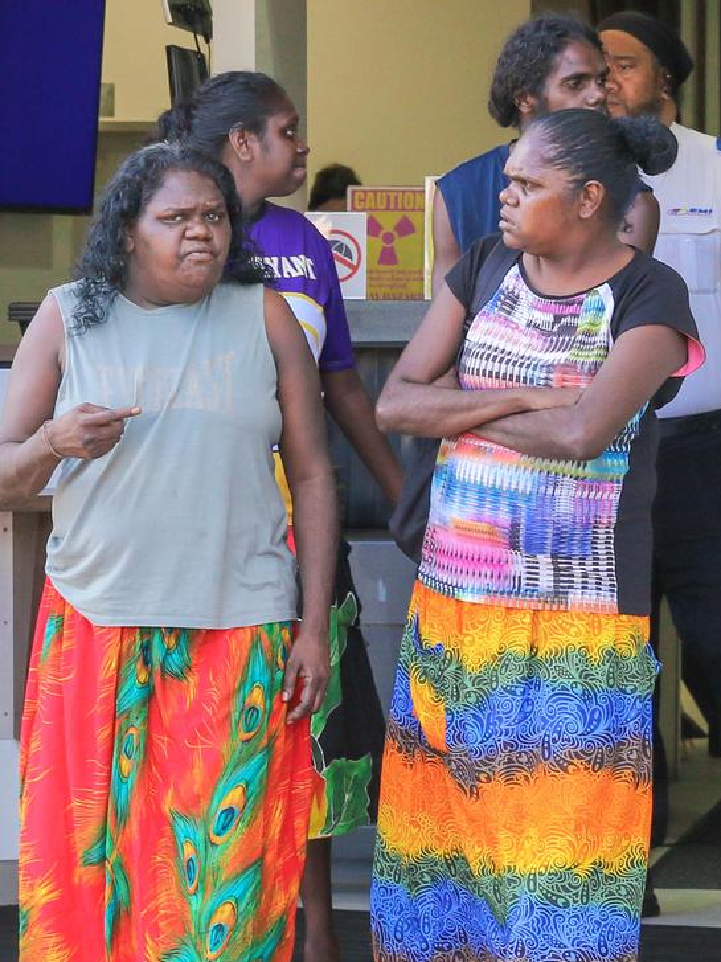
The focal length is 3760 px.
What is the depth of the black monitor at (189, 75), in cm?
1194.2
